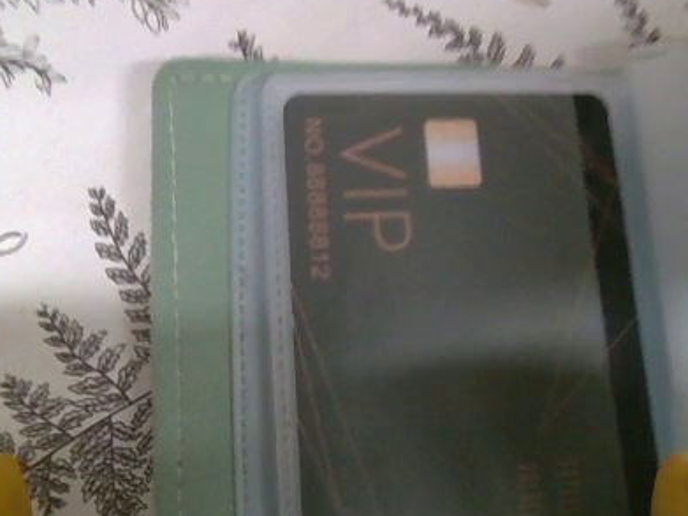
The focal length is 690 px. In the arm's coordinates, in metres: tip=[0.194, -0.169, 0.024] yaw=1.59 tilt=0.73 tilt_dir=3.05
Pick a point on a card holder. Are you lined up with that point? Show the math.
Card holder: pixel (197, 388)
Where the gripper would land if lowered straight down: (363, 479)
Error right in the picture ≈ -0.024 m
Error up in the picture ≈ 0.013 m
Picture right, in the arm's axes = (cos(yaw), sin(yaw)) = (cos(1.59), sin(1.59)) = (-0.019, 1.000)
Picture up, in the arm's axes = (-sin(yaw), cos(yaw)) = (-1.000, -0.019)
Move = error right * picture right + error up * picture up = -0.024 * (-0.019, 1.000) + 0.013 * (-1.000, -0.019) = (-0.013, -0.024) m
New position = tip + move = (0.194, -0.169) + (-0.013, -0.024) = (0.181, -0.193) m
Distance to move = sqrt((-0.013)^2 + (-0.024)^2) = 0.027 m
Lined up (within 0.02 m)? 0.027 >= 0.02, so no
